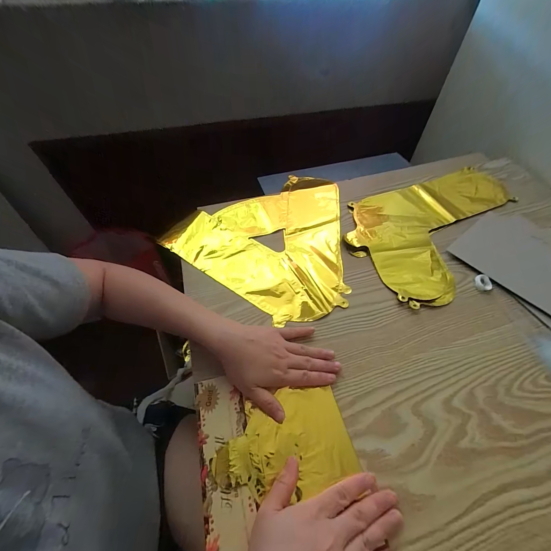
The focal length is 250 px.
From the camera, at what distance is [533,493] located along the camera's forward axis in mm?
258

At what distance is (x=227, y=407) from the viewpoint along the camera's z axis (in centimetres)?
29.9

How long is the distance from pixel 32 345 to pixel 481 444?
0.470 m

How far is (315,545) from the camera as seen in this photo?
0.212 metres

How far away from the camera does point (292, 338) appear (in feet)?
1.143

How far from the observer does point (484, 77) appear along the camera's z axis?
0.860 metres

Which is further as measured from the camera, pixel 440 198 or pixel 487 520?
pixel 440 198

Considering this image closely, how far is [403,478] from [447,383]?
0.419 ft

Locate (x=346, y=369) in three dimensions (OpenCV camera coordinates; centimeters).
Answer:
(9.3, 12.3, 32.9)

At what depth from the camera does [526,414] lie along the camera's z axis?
0.990 ft

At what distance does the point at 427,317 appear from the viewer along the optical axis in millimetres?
376

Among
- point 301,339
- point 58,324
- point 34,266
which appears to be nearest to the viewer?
point 34,266

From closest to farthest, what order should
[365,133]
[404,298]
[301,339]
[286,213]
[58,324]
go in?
1. [58,324]
2. [301,339]
3. [404,298]
4. [286,213]
5. [365,133]

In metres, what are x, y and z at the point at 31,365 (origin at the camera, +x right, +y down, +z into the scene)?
(-0.206, 0.076, 0.212)

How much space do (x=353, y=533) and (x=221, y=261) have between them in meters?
0.370

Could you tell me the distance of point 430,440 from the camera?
28.3 cm

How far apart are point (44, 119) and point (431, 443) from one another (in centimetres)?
121.7

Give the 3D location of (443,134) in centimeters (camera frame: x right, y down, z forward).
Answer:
(63.6, -53.4, 95.3)

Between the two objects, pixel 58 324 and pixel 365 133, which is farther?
pixel 365 133

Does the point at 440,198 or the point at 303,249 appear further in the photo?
the point at 440,198

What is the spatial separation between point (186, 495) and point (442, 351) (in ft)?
1.279

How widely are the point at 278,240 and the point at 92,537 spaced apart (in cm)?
41.6

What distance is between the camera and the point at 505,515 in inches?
9.77
